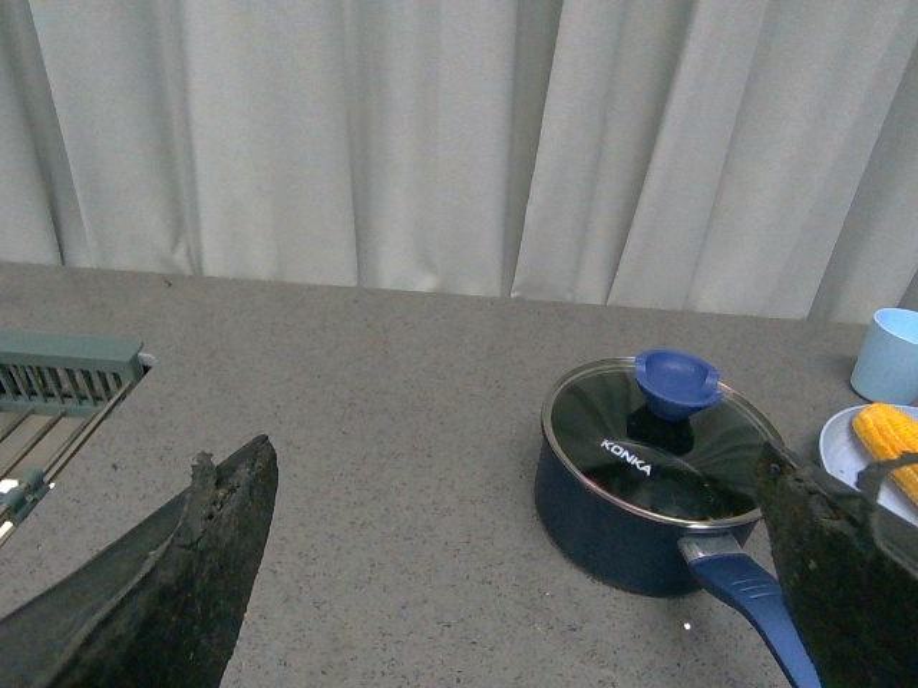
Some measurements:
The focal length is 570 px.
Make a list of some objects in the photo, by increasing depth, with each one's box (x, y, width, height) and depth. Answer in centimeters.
- dark blue cooking pot: [535, 358, 284, 330]; 34.9 cm
- yellow corn cob: [852, 403, 66, 100]; 49.2 cm
- white plate: [819, 404, 99, 122]; 51.8 cm
- light blue cup: [851, 308, 67, 96]; 57.9 cm
- green dish rack: [0, 330, 152, 215]; 61.1 cm
- white curtain: [0, 0, 918, 321]; 63.3 cm

